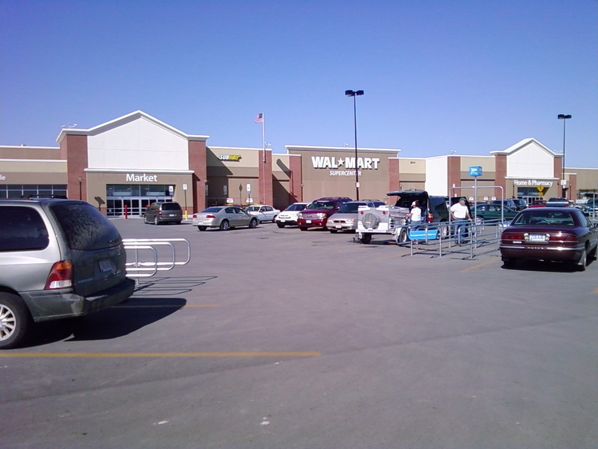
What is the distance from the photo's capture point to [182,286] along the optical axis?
37.0 feet

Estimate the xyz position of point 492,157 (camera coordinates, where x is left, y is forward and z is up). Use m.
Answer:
(-25.97, 70.19, 8.99)

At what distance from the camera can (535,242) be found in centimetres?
1255

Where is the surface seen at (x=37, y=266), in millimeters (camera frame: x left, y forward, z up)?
(3230, 6461, -520)

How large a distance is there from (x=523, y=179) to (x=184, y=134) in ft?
149

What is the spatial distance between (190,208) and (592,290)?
50252 mm

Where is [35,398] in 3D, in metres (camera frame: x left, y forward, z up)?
(2.54, 5.04, -1.68)

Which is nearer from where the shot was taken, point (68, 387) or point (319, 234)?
point (68, 387)

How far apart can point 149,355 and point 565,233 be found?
10.1m

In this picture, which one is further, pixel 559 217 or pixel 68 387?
pixel 559 217

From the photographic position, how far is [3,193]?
51.9 metres

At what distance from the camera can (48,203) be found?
674cm

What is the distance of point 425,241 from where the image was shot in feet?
57.6

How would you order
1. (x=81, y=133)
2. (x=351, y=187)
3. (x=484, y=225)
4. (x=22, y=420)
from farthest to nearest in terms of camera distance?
1. (x=351, y=187)
2. (x=81, y=133)
3. (x=484, y=225)
4. (x=22, y=420)

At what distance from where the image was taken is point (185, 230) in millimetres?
32562

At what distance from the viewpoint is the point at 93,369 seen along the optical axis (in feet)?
19.3

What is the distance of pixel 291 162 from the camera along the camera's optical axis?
63594mm

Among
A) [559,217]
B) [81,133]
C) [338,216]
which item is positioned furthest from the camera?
[81,133]

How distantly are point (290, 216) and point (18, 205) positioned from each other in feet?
81.3

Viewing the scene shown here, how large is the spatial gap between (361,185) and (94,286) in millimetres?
61384

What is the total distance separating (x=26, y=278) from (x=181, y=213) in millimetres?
34199

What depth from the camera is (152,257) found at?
1712 cm

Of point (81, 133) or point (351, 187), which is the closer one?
point (81, 133)
